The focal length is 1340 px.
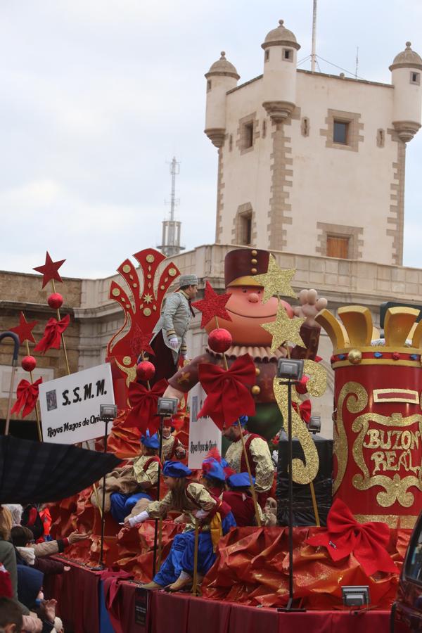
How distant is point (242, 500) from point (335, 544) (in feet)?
4.74

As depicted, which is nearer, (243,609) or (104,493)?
(243,609)

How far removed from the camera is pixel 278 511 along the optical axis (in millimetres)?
9602

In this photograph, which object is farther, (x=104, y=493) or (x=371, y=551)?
(x=104, y=493)

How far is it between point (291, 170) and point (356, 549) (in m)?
32.7

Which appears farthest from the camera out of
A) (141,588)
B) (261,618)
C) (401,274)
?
(401,274)

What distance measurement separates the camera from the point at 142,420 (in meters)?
11.9

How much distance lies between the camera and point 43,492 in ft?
20.5

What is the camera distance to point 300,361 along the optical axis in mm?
8672

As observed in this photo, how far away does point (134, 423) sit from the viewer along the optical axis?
468 inches

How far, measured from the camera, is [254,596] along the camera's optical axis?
8.82m

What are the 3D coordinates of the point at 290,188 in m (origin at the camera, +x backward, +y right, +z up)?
(-40.72, 2.41, 3.91)

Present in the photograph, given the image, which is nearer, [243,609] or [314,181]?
[243,609]

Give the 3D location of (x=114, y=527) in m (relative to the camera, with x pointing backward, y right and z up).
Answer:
(-12.49, -0.90, -1.97)

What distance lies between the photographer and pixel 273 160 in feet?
134

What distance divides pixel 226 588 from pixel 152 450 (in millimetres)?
3165

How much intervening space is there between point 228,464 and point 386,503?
1.90m

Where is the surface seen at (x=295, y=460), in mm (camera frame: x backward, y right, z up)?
(-9422, 593, -1015)

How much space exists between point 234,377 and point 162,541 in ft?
6.10

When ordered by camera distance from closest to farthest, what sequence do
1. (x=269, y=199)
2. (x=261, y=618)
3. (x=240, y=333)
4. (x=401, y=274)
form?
(x=261, y=618), (x=240, y=333), (x=401, y=274), (x=269, y=199)

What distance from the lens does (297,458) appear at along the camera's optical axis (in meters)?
9.50

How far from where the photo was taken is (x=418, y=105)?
138 feet

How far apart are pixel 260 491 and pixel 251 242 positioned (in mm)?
31601
